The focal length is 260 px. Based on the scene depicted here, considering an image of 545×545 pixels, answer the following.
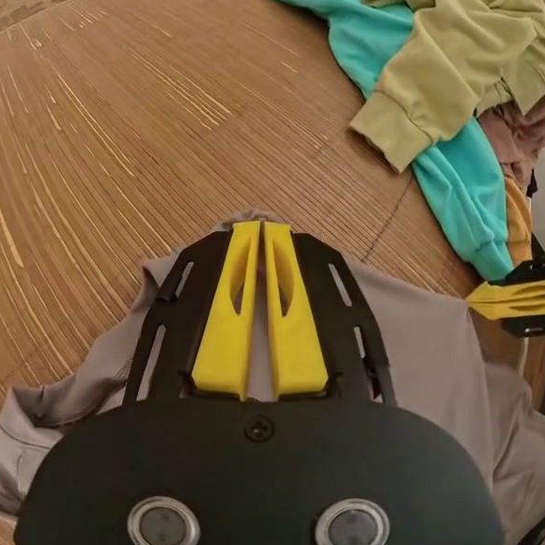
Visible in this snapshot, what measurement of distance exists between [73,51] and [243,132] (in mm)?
297

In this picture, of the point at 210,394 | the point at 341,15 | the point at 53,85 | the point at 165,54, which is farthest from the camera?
the point at 341,15

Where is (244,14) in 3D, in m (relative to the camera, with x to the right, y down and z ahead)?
(-0.050, -0.460, 0.324)

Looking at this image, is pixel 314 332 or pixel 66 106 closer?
pixel 314 332

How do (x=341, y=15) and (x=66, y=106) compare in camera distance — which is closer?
(x=66, y=106)

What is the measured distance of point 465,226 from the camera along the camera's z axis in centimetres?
25.4

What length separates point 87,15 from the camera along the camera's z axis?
0.773 feet

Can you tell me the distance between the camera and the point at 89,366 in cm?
14.6

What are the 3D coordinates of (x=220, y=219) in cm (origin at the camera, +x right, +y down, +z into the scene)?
(-4.4, -4.4, 21.5)

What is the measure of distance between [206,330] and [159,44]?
396 millimetres

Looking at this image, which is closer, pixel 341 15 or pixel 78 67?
pixel 78 67

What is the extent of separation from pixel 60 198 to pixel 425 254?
1.196 ft

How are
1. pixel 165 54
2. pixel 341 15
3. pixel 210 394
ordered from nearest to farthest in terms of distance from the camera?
pixel 210 394
pixel 165 54
pixel 341 15

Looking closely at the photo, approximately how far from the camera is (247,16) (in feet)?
1.063

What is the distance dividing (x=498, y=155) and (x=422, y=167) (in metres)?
0.145

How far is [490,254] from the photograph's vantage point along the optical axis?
24.2 cm

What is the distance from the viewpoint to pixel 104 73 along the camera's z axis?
219 mm

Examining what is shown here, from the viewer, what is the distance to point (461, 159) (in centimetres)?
27.4

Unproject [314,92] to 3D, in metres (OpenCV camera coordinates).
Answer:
(0.058, -0.238, 0.296)

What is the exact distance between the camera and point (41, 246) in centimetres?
16.5

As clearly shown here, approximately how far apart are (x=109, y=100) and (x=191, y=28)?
0.676ft

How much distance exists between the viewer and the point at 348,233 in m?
0.245

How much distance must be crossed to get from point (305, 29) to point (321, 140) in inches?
12.21
